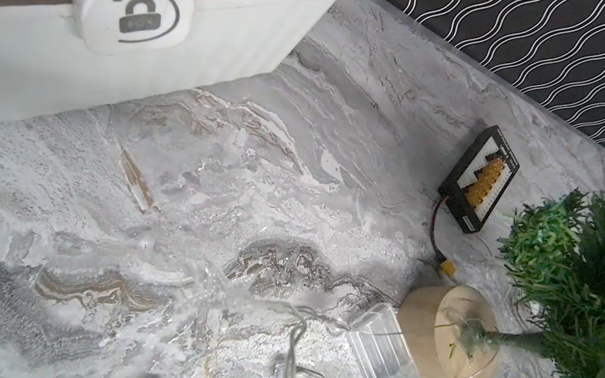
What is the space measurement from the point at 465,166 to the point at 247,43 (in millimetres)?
321

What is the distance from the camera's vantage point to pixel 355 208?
0.38 meters

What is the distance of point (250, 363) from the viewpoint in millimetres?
281

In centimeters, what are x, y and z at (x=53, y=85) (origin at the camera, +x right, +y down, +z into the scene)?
(-15.1, -5.8, 21.6)

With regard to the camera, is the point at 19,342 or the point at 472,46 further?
the point at 472,46

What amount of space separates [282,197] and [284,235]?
34 millimetres

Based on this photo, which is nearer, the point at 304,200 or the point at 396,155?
the point at 304,200

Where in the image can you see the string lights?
(291,361)

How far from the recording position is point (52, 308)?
0.747 feet

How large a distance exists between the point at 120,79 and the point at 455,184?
0.37 meters

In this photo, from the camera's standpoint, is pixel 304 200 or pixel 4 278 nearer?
pixel 4 278

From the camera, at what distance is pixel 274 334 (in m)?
0.30

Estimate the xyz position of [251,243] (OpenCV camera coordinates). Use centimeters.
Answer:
(-4.6, 4.5, 30.9)

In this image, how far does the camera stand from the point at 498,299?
45.2cm

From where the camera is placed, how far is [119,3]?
0.501ft

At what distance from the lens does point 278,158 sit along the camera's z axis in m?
0.34

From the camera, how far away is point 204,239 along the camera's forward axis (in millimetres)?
289
